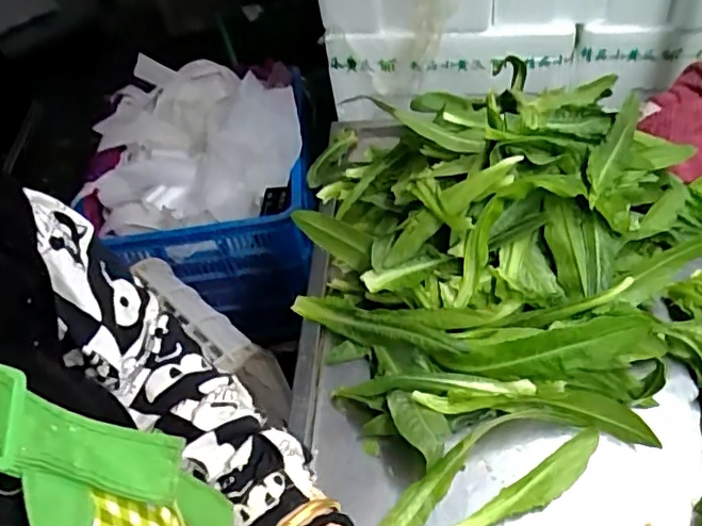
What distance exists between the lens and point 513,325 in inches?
22.36

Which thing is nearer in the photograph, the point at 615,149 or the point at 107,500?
the point at 107,500

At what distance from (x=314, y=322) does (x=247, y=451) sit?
31.8cm

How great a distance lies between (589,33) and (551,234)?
1.911ft

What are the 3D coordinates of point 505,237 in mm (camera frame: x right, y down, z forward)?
(154, -24, 601)

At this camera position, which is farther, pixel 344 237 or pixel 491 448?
pixel 344 237

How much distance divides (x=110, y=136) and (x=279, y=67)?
0.437 metres

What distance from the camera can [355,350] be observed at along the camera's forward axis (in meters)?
0.617

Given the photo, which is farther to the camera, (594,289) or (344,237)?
(344,237)

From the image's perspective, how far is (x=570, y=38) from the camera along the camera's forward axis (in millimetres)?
1040

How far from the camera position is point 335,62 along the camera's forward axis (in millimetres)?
1141

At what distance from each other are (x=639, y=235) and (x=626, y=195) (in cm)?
4.6

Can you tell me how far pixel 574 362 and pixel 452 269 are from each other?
150 millimetres

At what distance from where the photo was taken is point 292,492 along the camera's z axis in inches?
12.66

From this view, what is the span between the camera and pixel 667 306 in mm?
608

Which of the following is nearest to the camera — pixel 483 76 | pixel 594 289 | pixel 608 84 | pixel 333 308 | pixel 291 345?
pixel 594 289

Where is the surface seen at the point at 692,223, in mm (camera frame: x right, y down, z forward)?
(396, -47, 679)

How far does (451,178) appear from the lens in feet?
2.079

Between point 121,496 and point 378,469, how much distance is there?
349 millimetres

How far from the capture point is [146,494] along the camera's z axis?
0.217 m

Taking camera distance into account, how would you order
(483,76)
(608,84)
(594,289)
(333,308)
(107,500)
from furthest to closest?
(483,76) > (608,84) > (333,308) > (594,289) > (107,500)

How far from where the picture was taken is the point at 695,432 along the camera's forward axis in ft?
1.673

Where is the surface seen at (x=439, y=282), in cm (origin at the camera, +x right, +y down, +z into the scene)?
(8.8, 2.0, 60.2)
